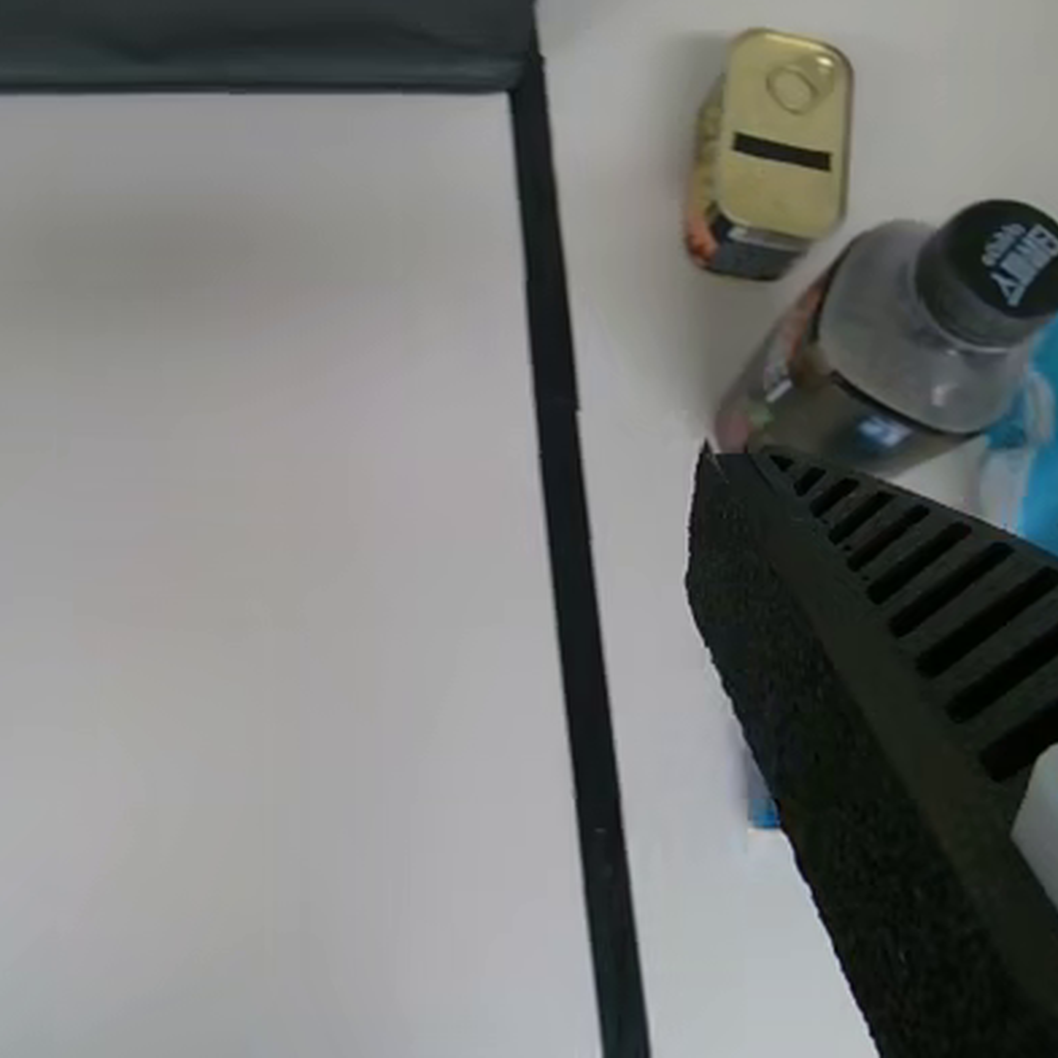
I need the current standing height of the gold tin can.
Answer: 4.8 centimeters
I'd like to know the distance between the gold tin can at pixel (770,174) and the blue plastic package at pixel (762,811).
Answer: 25.6 centimeters
